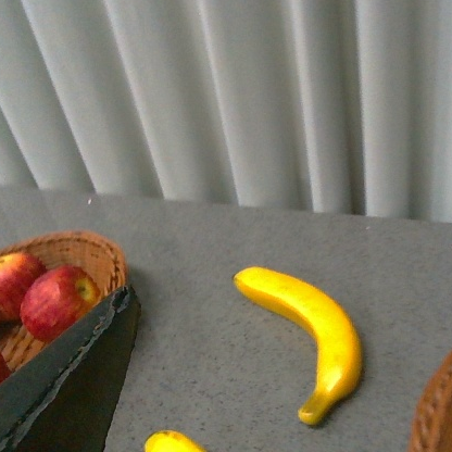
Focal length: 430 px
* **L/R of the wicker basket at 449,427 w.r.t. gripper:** right
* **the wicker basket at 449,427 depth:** 26.7 centimetres
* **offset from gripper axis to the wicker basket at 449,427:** right: 10.7 centimetres, down: 18.9 centimetres
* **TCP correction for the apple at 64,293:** left: 20.2 centimetres, down: 22.0 centimetres
